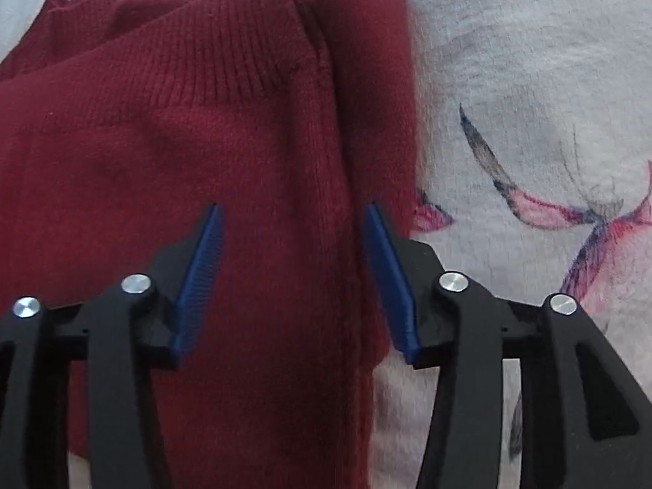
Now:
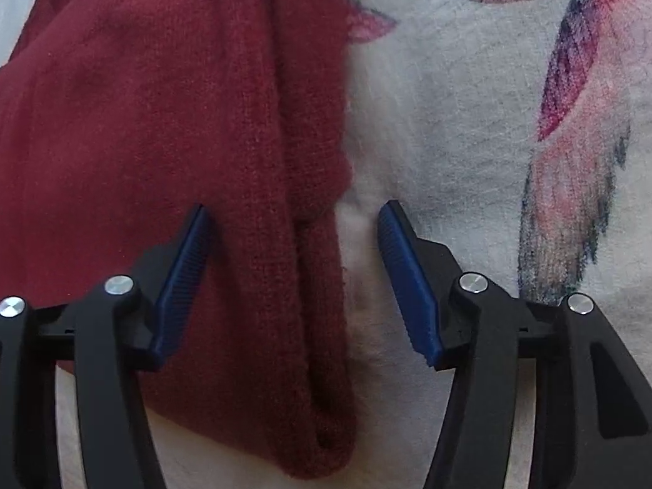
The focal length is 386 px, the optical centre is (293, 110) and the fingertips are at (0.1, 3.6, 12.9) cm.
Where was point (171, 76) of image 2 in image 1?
[229, 221]
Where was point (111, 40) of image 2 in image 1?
[143, 142]
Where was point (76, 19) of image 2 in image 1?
[89, 88]
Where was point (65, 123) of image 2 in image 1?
[72, 207]
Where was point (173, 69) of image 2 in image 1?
[232, 215]
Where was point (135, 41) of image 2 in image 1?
[185, 166]
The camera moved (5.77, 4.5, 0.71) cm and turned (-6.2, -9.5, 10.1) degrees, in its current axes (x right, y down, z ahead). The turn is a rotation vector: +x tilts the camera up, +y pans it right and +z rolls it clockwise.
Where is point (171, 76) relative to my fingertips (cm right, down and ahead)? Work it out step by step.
In image 1: (229, 221)
Lens distortion: small
Corrected for the turn = (229, 221) rotated by (6.2, 9.5, -10.1) degrees = (310, 180)
Disparity in x = 310 − 171 = 139 px
Pixels from centre = 310 − 293 = 17 px
Depth = (focal length × move right − pixels from centre × move ahead) ÷ disparity = (386 × 5.77 − 17 × 0.71) ÷ 139 = (2227.22 − 12.07) ÷ 139 = 2215.15 ÷ 139 = 15.9 cm
Right of the camera ≈ -5.3 cm
Down from the camera ≈ -1.5 cm
From the fingertips = (right, down, depth) − fingertips = (-5.3, -1.5, 15.9) − (0.1, 3.6, 12.9) = (-5.4, -5.1, 3.0) cm
Is that point where the fingertips would close? no
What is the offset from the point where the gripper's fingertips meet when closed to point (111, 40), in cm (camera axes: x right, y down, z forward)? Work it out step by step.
In image 1: (143, 142)
Lens distortion: too large to triangulate
Estimated depth ≈ 19.1 cm
Right of the camera ≈ -9.9 cm
Down from the camera ≈ -3.8 cm
From the fingertips = (right, down, depth) − fingertips = (-9.9, -3.8, 19.1) − (0.1, 3.6, 12.9) = (-10.0, -7.4, 6.2) cm
Is that point where the fingertips would close? no
